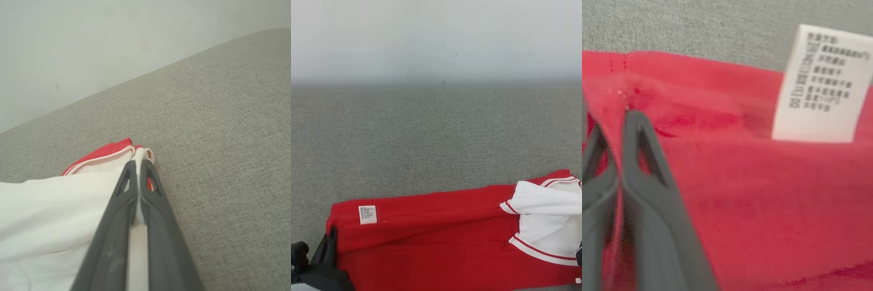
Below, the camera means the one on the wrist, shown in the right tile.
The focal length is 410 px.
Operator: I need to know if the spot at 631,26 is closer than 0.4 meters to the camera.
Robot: yes
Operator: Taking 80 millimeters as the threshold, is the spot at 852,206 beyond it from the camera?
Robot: yes
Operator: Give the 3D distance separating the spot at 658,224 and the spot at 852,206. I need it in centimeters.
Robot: 10.1 centimeters
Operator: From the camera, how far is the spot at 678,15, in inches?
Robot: 8.0 inches
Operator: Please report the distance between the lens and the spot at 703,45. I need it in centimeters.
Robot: 19.7 centimeters
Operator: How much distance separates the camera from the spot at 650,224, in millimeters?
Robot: 74 millimeters
